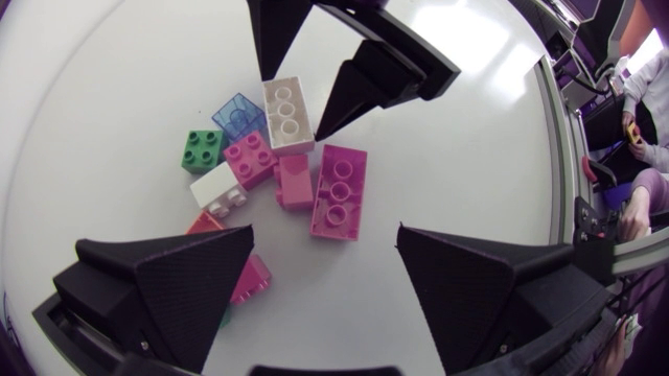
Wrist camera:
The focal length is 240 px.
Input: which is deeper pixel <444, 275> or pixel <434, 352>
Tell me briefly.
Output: The more distant is pixel <434, 352>.
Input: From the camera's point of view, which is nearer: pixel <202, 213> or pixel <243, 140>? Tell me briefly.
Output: Looks like pixel <202, 213>.
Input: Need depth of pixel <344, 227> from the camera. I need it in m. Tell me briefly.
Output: 0.156m.
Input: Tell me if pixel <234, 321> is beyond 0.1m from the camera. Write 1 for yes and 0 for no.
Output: 1
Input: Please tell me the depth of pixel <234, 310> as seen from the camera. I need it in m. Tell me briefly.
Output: Maybe 0.145m.
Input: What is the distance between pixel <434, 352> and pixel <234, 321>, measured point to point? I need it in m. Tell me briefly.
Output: Around 0.165m.
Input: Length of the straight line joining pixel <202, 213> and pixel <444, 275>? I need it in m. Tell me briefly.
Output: They're about 0.145m apart.
